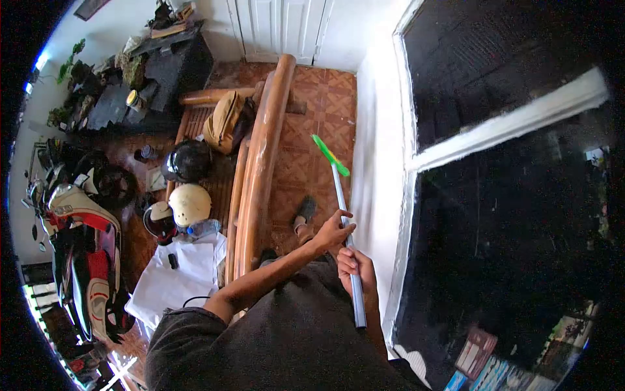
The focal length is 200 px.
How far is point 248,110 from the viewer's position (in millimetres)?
984

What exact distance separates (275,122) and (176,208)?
685 millimetres

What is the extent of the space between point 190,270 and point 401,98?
5.063ft

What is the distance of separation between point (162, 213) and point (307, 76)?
58.16 inches

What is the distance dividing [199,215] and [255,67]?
129.3cm

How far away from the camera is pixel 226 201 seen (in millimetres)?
1107

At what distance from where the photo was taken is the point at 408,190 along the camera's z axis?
2.461ft

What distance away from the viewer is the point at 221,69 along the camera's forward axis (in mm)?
1336

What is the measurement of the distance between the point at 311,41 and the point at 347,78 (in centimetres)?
47.7

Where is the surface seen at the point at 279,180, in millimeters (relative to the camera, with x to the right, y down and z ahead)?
(-257, -90, 1362)

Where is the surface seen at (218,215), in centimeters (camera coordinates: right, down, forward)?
(-59.4, 13.3, 110.5)

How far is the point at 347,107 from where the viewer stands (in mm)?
1558

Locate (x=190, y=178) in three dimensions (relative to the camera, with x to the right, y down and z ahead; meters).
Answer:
(-0.722, -0.090, 0.975)

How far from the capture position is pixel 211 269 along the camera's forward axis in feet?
3.41

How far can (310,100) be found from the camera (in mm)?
1483

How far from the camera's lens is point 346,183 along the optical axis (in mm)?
1513

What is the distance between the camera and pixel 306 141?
1.44m
